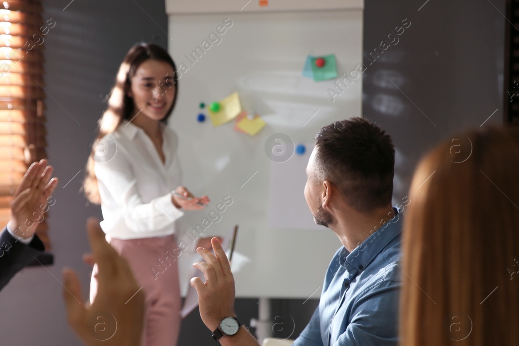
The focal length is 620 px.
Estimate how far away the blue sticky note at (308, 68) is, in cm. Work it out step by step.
Opposite edges: (311, 55), (307, 77)
Physical size ≈ 10.1 cm
Apparent size = sqrt((311 - 307)^2 + (77 - 55)^2) = 22 px
Distance from the camera = focal length * physical size / apparent size = 620 * 10.1 / 22 = 284.6 cm
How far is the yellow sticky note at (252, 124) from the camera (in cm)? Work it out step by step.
Opposite edges: (236, 117), (263, 127)
Physical size ≈ 14.0 cm
Apparent size = sqrt((263 - 236)^2 + (127 - 117)^2) = 29 px
Distance from the camera = focal length * physical size / apparent size = 620 * 14.0 / 29 = 299.3 cm
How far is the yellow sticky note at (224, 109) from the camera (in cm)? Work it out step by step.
Opposite edges: (209, 117), (240, 102)
Physical size ≈ 16.2 cm
Apparent size = sqrt((240 - 209)^2 + (117 - 102)^2) = 34 px
Distance from the camera = focal length * physical size / apparent size = 620 * 16.2 / 34 = 295.4 cm
